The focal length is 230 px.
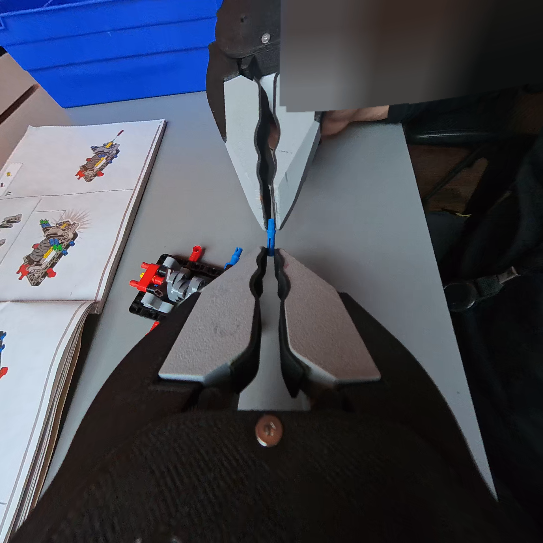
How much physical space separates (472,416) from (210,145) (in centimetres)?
34.7

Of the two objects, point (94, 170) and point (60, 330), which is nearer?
point (60, 330)

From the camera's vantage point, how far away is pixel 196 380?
64 mm

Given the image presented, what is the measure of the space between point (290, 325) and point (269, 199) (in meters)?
0.097

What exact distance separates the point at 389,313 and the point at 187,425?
16.4 centimetres

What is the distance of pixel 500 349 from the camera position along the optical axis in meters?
0.176

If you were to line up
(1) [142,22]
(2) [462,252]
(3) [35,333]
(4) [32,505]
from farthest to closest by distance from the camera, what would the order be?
(1) [142,22]
(2) [462,252]
(3) [35,333]
(4) [32,505]

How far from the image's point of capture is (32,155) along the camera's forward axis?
29.5cm

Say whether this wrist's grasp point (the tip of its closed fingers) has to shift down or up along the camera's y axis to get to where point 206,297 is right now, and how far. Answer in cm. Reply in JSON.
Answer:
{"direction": "down", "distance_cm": 2.6}

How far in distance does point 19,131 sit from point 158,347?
485 mm

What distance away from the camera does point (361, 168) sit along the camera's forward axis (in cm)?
24.5

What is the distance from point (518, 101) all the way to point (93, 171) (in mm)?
539

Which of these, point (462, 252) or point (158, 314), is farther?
point (462, 252)

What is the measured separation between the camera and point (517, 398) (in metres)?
0.165

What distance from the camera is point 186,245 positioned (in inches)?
8.56

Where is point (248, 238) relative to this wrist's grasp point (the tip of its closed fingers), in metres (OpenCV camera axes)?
(-0.021, -0.016, 0.063)

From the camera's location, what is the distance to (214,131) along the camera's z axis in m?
0.296

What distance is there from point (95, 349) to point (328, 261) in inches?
7.93

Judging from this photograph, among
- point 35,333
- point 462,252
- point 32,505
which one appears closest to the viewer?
point 32,505

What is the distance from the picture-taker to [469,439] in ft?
0.445

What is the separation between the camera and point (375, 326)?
0.080 metres

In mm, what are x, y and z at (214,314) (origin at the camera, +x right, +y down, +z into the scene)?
(-21, 16, 85)

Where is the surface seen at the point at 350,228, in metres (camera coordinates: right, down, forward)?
(0.073, -0.040, 0.212)

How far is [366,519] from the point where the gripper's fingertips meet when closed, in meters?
0.128

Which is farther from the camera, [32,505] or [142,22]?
[142,22]

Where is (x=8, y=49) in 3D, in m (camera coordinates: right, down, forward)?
(-0.330, -0.278, 0.285)

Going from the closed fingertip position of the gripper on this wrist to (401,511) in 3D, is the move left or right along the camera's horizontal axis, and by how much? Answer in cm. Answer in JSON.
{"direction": "right", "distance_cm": 2.3}
